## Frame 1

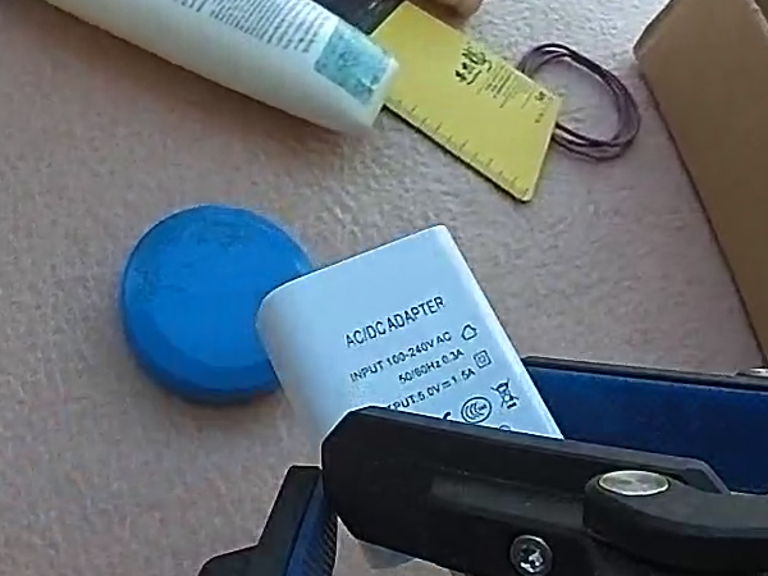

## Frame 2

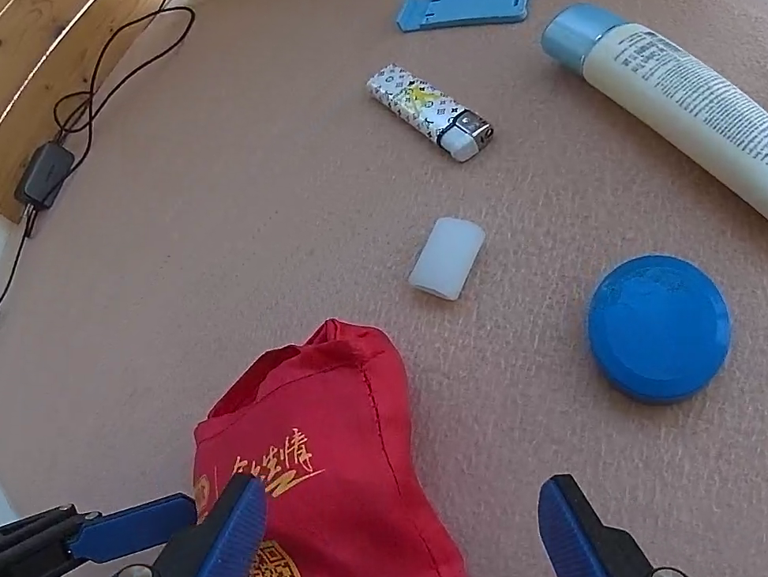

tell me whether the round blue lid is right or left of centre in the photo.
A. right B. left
A.
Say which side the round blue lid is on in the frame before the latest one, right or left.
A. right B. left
B.
